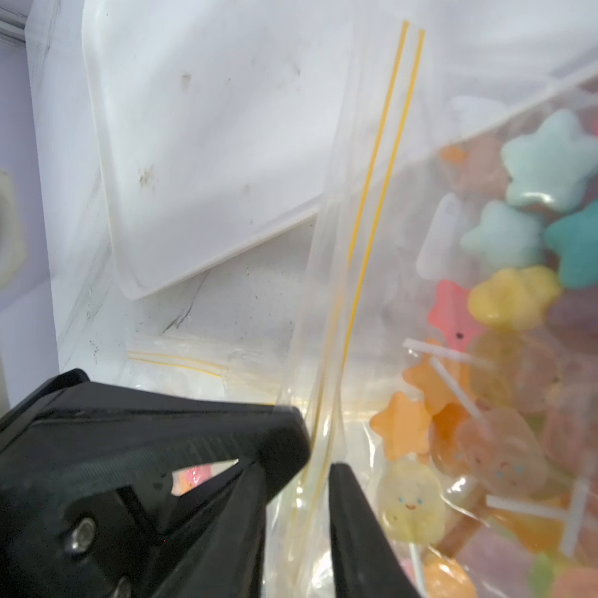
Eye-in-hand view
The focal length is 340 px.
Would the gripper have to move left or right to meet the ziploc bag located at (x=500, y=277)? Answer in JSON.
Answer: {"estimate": "right"}
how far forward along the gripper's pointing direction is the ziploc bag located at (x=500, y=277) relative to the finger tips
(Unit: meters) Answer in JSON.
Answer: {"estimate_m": 0.030}
